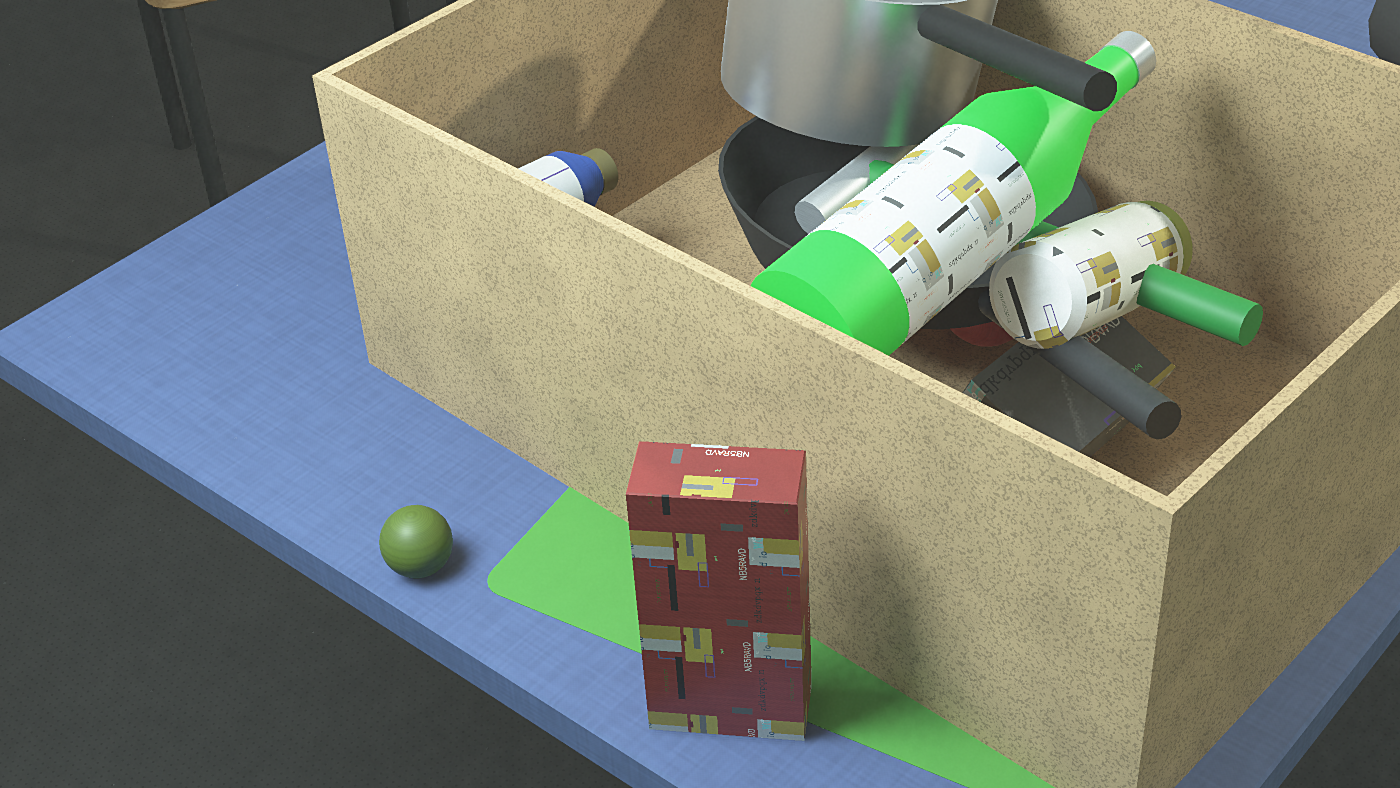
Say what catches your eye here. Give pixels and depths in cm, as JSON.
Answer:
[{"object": "ball", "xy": [416, 541], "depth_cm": 116.0}, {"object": "jar", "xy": [1085, 272], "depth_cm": 109.9}]

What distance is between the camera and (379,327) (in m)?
1.31

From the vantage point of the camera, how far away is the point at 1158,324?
1.33m

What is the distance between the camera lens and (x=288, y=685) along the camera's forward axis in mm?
2293

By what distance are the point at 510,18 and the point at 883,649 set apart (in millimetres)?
488

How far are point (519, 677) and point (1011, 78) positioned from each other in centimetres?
53.6

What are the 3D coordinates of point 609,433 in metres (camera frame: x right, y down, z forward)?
(-0.053, 0.023, 1.178)

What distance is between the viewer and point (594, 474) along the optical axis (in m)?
1.21

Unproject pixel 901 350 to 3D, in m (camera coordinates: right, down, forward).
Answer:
(0.132, -0.029, 1.326)

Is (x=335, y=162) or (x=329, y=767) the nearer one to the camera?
(x=335, y=162)

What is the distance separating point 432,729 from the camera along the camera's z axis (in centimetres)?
223.1

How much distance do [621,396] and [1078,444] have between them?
0.26 meters

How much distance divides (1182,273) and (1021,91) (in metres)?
0.17

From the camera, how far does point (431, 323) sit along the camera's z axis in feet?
4.14

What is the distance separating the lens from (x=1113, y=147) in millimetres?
1326

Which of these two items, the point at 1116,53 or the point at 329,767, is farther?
the point at 329,767

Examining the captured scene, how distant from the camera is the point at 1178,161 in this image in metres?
1.29
